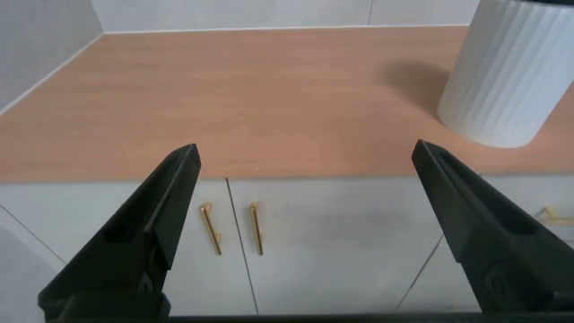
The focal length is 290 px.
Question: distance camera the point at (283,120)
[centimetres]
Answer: 50.5cm

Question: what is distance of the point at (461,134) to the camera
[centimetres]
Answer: 46.4cm

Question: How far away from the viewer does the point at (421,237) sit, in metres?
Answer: 0.581m

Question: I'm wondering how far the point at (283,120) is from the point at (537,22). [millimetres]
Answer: 351mm

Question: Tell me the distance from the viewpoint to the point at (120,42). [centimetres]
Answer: 80.7cm

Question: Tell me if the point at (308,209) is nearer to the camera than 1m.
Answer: Yes

